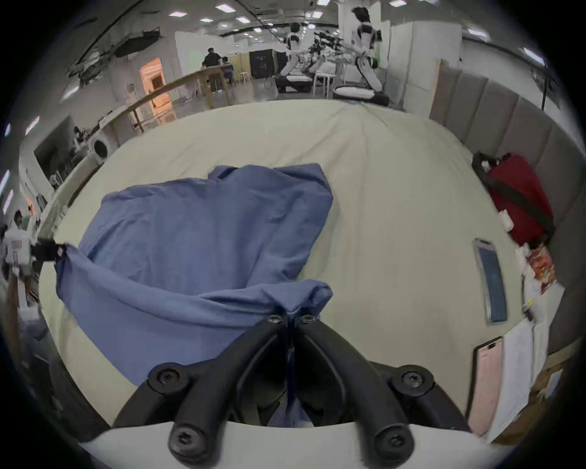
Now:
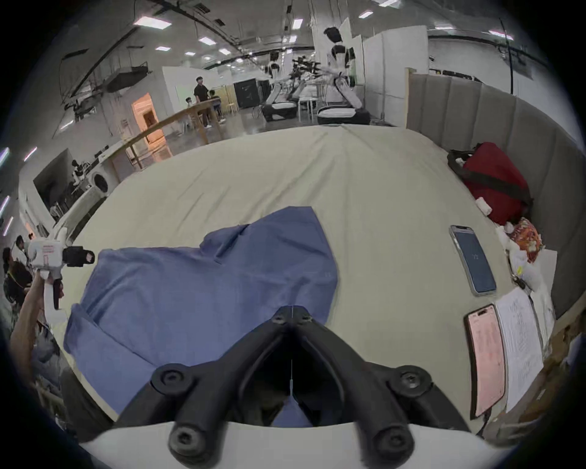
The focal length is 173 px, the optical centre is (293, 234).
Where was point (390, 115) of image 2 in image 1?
[411, 104]
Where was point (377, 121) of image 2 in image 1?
[396, 107]
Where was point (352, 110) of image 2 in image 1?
[371, 92]
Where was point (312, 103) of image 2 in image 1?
[329, 79]
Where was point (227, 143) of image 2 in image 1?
[236, 108]
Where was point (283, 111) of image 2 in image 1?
[297, 84]
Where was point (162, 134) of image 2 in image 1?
[169, 98]
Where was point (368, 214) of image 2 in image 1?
[387, 207]
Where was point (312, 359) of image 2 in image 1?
on the gripper
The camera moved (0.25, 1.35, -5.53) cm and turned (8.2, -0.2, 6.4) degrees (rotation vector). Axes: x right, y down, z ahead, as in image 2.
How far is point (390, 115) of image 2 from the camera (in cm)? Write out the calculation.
Same point in image 1: (411, 104)
Lens distortion: too large to triangulate
Estimated depth ≈ 210.7 cm
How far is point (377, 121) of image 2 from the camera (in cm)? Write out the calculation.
Same point in image 1: (396, 107)
Lens distortion: too large to triangulate
Estimated depth ≈ 237.0 cm
